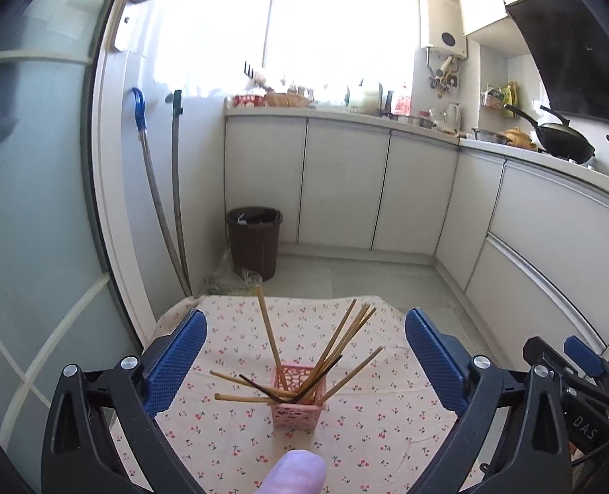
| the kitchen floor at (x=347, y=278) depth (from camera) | 1.23 m. |
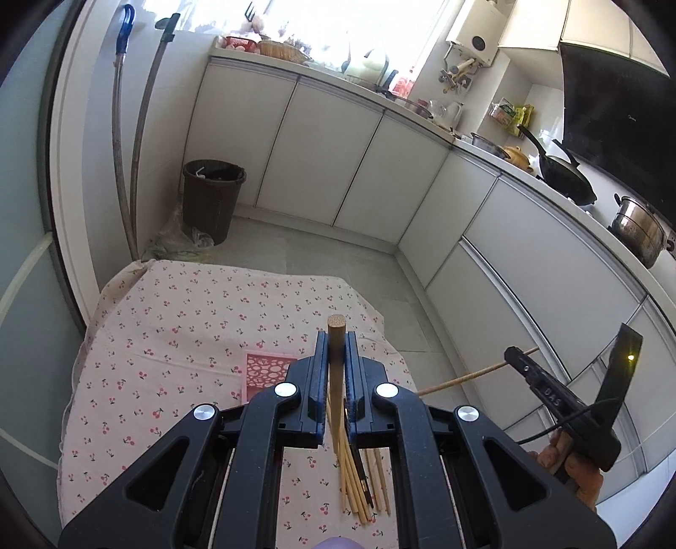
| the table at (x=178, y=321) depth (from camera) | 0.39 m. |
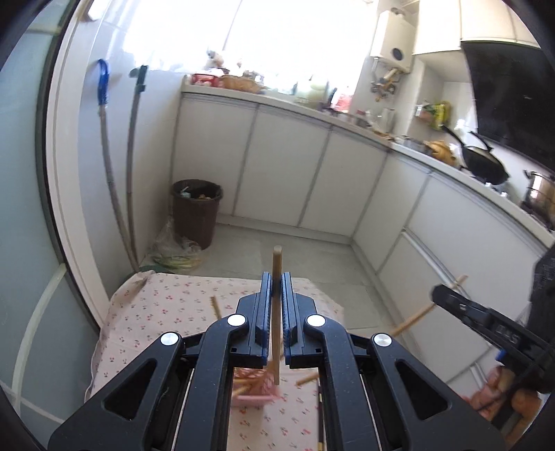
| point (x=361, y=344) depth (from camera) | 0.07 m. |
